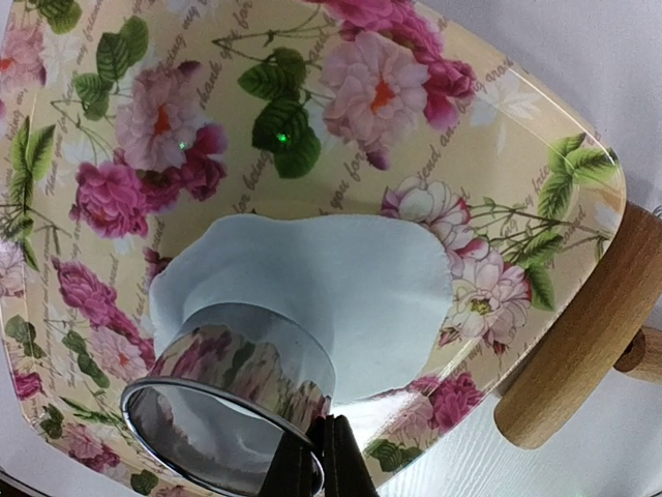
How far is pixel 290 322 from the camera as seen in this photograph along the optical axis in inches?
4.14

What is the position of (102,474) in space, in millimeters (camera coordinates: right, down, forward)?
(-155, 159, 183)

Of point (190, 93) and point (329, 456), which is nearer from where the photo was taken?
point (329, 456)

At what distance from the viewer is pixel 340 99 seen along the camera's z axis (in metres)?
0.094

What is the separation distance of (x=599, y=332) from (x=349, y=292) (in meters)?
0.091

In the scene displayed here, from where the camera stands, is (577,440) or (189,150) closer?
(189,150)

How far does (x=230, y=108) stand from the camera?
0.096 meters

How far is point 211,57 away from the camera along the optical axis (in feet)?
0.295

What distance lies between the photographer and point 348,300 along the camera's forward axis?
11.5 cm

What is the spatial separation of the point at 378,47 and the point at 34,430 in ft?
0.984

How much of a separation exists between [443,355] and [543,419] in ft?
0.170

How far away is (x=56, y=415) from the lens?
0.593 feet

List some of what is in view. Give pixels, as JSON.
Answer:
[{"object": "tilted ring", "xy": [222, 409]}]

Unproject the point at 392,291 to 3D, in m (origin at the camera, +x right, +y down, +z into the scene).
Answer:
(0.022, 0.014, 0.114)

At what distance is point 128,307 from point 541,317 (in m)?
0.156

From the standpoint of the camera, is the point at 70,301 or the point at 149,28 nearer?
the point at 149,28

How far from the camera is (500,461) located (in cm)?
16.7

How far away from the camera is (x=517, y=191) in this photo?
10.1cm
